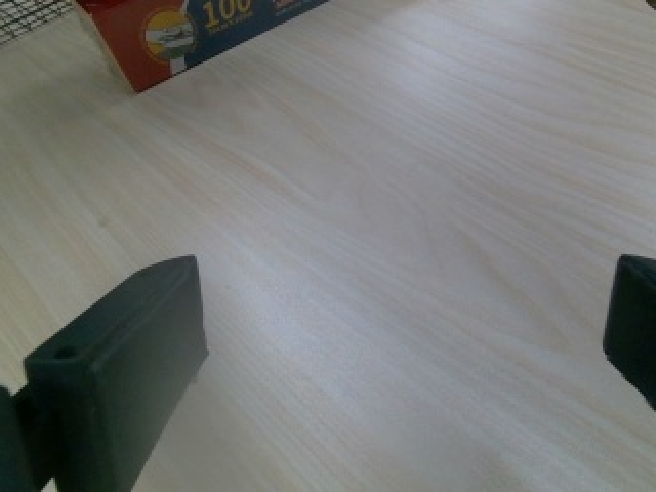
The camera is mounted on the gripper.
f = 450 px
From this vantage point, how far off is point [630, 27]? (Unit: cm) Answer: ~26.9 centimeters
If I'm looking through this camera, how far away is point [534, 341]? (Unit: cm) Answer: ~16.7 centimeters
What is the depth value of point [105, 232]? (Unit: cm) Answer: ~23.0 centimeters
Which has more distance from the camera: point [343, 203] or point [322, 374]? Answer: point [343, 203]
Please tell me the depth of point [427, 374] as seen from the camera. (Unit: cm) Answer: ~16.6 centimeters
